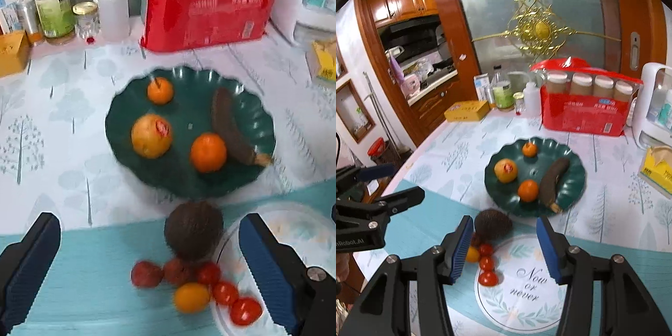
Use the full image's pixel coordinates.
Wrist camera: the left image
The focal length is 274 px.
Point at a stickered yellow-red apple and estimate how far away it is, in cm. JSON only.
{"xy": [151, 136], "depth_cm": 32.8}
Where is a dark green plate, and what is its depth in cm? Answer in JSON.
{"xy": [192, 106], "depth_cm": 41.7}
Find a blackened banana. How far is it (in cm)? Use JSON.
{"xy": [230, 129], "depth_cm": 35.1}
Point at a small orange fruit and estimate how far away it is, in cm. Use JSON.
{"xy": [192, 298], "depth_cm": 23.6}
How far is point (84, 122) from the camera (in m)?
0.41
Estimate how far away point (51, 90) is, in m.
0.46
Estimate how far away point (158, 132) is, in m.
0.33
